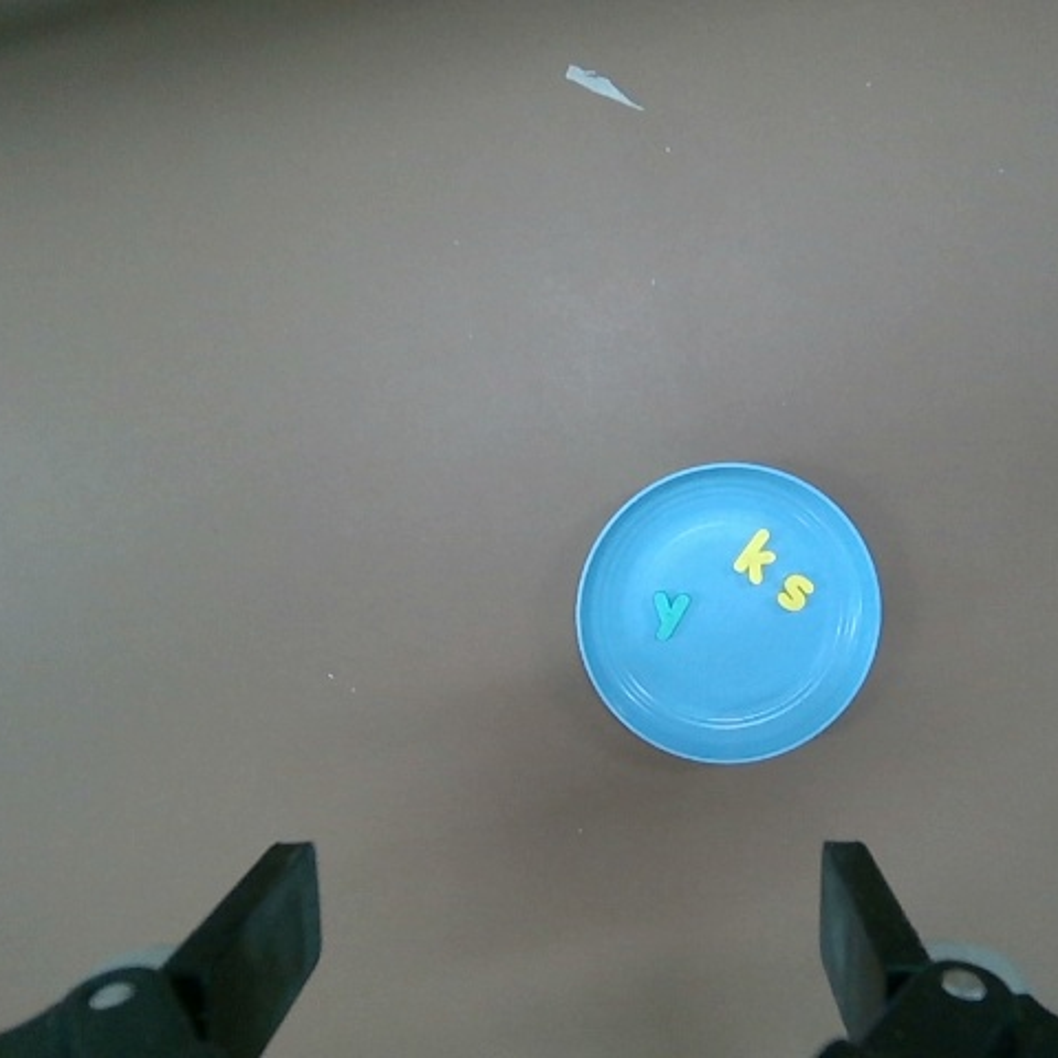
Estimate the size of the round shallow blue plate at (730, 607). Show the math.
True size ≈ 19.6 cm
Edge pixels: (578, 612), (880, 612)
Size in the image = 880 - 578 = 302 px
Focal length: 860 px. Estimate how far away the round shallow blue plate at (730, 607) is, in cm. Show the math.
Distance from the camera = focal length · true size / size in the image = 860 · 19.6 / 302 = 55.8 cm
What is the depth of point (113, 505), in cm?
57.3
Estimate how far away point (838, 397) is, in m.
0.56
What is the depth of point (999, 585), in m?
0.57
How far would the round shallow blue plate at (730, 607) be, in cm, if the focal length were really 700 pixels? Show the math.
Distance from the camera = focal length · true size / size in the image = 700 · 19.6 / 302 = 45.4 cm
